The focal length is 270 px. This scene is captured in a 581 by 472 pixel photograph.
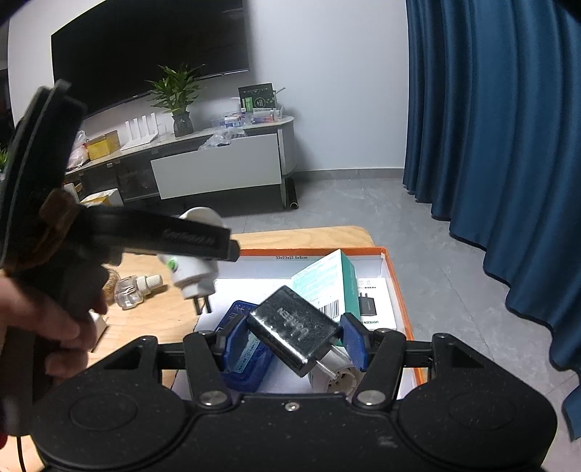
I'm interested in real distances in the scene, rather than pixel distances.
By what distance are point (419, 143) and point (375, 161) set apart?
0.354 meters

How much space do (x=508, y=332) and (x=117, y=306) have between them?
94.6 cm

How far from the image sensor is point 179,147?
1.093 m

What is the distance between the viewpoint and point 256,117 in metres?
1.142

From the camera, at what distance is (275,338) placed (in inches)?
4.35

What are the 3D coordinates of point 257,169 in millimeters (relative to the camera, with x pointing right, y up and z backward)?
(-152, 361, -1075)

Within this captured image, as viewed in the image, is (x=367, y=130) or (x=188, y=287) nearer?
(x=188, y=287)

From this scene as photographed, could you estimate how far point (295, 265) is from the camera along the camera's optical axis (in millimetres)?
313

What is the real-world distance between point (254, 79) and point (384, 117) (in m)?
0.761

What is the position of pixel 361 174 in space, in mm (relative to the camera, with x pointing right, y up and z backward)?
(417, 501, -1575)

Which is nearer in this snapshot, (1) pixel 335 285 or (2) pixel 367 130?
(1) pixel 335 285

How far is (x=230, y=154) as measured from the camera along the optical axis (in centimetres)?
103.0

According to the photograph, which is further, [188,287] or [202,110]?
[202,110]

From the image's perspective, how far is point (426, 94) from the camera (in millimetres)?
1000

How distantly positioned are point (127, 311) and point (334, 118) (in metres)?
1.437

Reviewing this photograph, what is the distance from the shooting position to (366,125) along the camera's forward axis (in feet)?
4.580

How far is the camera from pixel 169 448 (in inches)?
1.43

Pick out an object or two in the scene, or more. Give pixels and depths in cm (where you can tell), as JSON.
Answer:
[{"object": "TV cabinet", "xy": [218, 167], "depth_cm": 105.9}, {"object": "teal carton", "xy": [327, 280], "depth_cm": 24.6}, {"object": "white round plug", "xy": [336, 376]}, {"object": "box", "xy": [390, 278], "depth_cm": 25.9}, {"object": "black charger", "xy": [292, 329], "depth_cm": 11.3}, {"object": "blue case", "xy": [243, 359]}]
